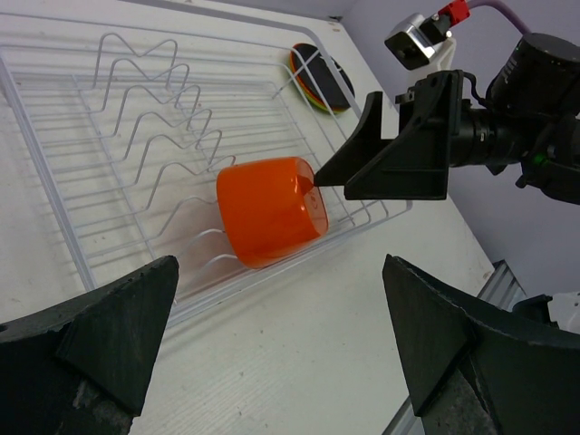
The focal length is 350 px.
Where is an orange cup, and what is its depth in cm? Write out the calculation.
Location: (273, 210)
Opposite edges: (256, 162), (287, 255)
Span in the image = sqrt((287 - 256)^2 + (255 - 162)^2) = 98 px
Actual span ≈ 9.7 cm
Depth = focal length * actual span / span in the image = 350 * 9.7 / 98 = 34.6 cm
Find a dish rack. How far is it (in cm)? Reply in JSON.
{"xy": [113, 124], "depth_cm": 40.1}
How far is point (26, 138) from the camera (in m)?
0.34
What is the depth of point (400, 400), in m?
0.48
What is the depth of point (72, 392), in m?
0.08
